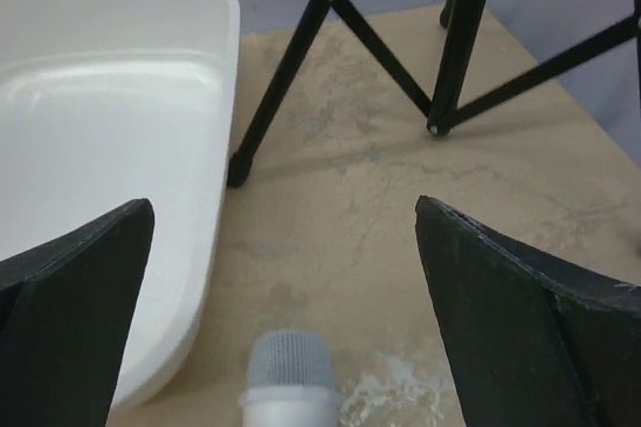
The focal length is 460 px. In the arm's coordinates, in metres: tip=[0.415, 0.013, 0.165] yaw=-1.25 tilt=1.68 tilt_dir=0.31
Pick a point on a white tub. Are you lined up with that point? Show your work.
White tub: pixel (61, 102)
Spot straight below the gripper: (301, 344)
Gap right in the image ≈ -0.216 m
Gap up in the image ≈ 0.240 m
Image right, in the arm's axes = (cos(yaw), sin(yaw)) = (cos(-1.25), sin(-1.25)) = (0.315, -0.949)
Image up, in the arm's axes = (-sin(yaw), cos(yaw)) = (0.949, 0.315)
Move = gap right × image right + gap up × image up = -0.216 × (0.315, -0.949) + 0.240 × (0.949, 0.315) = (0.160, 0.281) m
Goal = tip + move = (0.415, 0.013) + (0.160, 0.281) = (0.575, 0.294) m
Distance to move = √(0.160² + 0.281²) = 0.323 m
Lined up (within 0.02 m)? 0.323 ≥ 0.02, so no
